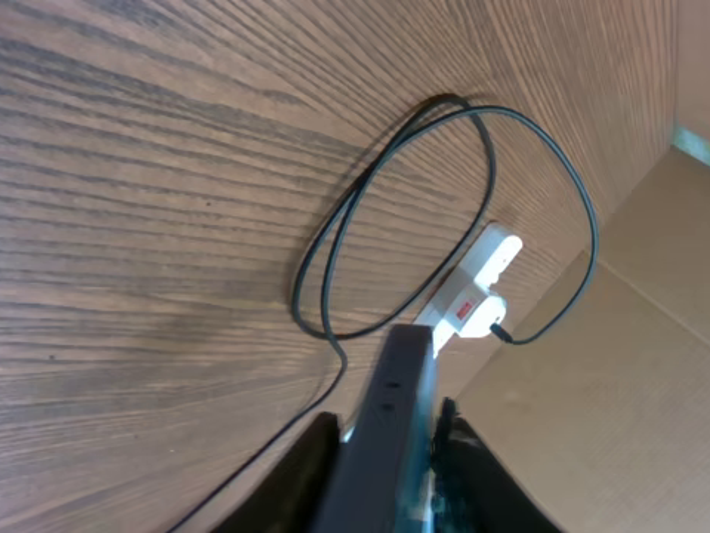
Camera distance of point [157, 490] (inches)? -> approx. 15.1in
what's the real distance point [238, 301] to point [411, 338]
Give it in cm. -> approx. 19.4cm
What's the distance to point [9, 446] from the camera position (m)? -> approx. 0.257m
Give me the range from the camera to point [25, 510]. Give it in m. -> approx. 0.297m
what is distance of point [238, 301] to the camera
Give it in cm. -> approx. 29.6cm
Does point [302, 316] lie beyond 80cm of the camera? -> no
